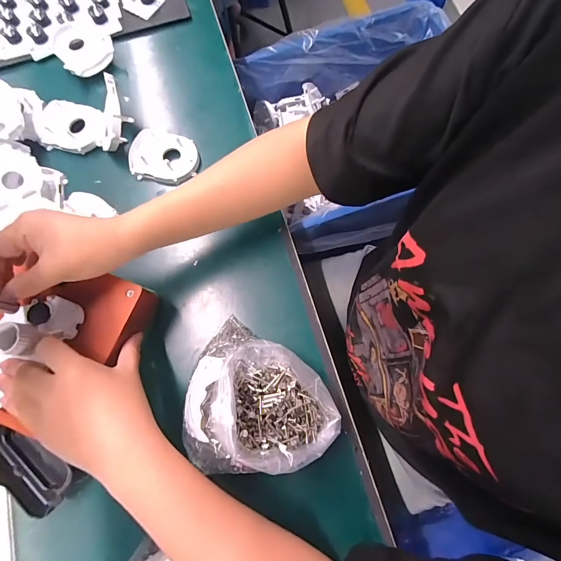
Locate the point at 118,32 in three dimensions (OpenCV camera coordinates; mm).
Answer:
(-235, -360, 477)

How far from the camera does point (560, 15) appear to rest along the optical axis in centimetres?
16.2

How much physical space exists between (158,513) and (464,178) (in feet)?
1.02

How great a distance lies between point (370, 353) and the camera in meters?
0.41

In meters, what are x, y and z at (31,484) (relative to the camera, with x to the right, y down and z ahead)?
(-0.242, 0.198, 0.319)

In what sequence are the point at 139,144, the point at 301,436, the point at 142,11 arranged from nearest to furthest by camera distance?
1. the point at 301,436
2. the point at 139,144
3. the point at 142,11

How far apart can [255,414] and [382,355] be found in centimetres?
16.5

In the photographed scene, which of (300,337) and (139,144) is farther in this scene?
(139,144)

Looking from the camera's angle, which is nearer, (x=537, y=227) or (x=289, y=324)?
(x=537, y=227)

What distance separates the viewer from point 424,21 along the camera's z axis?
2.175 feet

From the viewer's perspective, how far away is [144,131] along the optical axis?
423 millimetres

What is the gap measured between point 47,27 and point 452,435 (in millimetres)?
691

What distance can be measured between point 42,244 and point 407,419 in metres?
0.34

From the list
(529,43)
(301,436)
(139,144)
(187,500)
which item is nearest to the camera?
(529,43)

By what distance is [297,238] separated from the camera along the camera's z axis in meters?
0.57

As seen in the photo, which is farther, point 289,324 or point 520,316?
point 289,324

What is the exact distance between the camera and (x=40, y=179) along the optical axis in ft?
1.27

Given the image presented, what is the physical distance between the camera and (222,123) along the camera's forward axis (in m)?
0.44

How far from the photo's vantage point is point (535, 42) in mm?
173

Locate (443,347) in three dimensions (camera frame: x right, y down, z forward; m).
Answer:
(0.113, 0.046, 0.228)

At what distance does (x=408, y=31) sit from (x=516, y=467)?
78.8 cm

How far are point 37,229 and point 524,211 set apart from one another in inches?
13.11

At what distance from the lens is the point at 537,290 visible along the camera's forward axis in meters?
0.19
